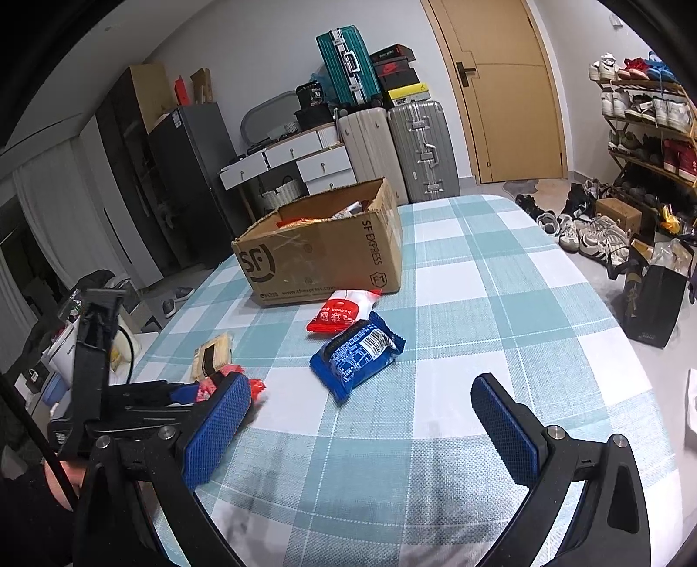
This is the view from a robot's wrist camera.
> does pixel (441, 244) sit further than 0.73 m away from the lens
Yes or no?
no
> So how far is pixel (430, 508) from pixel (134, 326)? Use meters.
~1.557 m
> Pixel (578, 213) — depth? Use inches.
~41.1 in
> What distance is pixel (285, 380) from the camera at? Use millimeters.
~250 mm
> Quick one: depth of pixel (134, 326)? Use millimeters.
~1043 mm
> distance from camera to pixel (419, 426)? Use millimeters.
~175 mm
